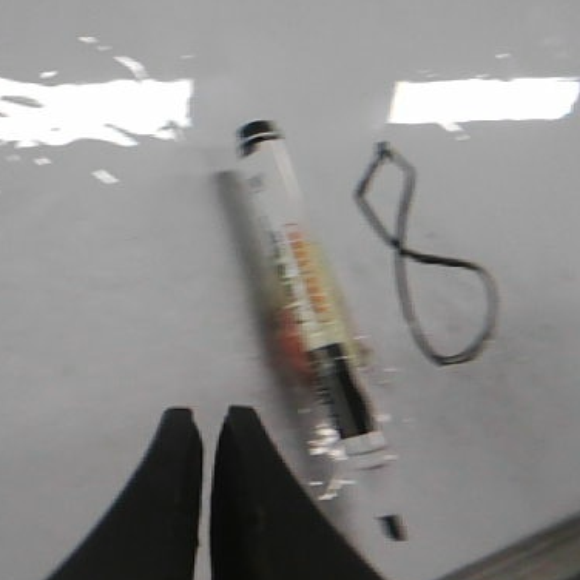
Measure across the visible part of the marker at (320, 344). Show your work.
Real size ≈ 11.6 cm
Opposite edges: (239, 133), (367, 466)
Size in pixels = √((367 − 239)² + (466 − 133)²) = 357 px
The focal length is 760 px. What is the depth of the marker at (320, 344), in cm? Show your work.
Depth = focal length × real size ÷ size in pixels = 760 × 11.6 ÷ 357 = 24.7 cm
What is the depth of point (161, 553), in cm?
7.5
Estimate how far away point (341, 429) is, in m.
0.233
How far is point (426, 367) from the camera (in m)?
0.286
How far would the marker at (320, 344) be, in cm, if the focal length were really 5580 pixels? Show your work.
Depth = focal length × real size ÷ size in pixels = 5580 × 11.6 ÷ 357 = 181.3 cm
